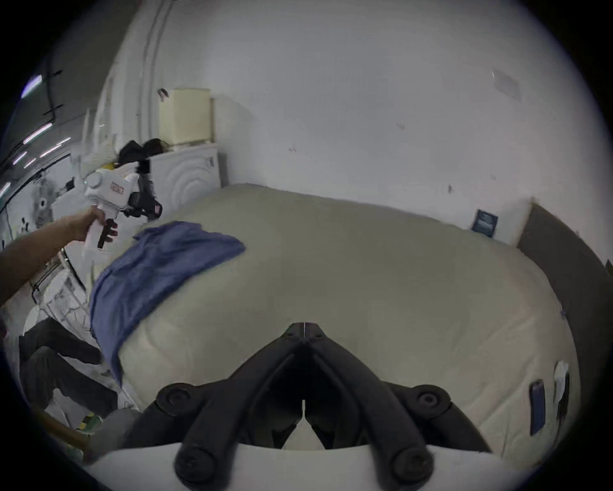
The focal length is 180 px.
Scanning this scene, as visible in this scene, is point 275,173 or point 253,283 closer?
point 253,283

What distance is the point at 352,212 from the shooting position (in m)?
0.814

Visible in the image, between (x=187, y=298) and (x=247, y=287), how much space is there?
0.149 m

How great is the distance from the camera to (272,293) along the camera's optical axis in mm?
381

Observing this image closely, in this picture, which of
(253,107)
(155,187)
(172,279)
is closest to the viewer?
(172,279)

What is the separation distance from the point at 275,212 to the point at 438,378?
77.5 cm

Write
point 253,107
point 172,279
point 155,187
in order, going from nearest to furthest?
point 172,279
point 155,187
point 253,107

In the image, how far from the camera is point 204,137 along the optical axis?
3.610 feet

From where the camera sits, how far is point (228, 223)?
0.667 meters

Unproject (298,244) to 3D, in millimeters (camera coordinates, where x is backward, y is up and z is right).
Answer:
(-553, 6, -26)

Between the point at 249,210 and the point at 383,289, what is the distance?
2.124 ft

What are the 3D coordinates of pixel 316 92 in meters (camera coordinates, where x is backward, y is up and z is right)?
(-0.827, 0.906, 0.061)

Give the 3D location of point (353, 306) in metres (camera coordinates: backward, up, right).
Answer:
(-0.356, -0.125, 0.097)

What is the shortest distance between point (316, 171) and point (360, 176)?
0.922ft

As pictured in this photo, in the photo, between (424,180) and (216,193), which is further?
(216,193)

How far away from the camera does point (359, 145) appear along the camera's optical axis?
89.7 centimetres

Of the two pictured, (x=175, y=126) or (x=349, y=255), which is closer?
(x=349, y=255)

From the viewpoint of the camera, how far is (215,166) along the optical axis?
3.798 ft

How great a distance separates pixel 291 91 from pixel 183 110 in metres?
0.773

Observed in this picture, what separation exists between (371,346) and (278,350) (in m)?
0.268

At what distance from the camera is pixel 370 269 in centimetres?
45.6

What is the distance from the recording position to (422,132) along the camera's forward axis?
70.0cm

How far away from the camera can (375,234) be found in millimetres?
630
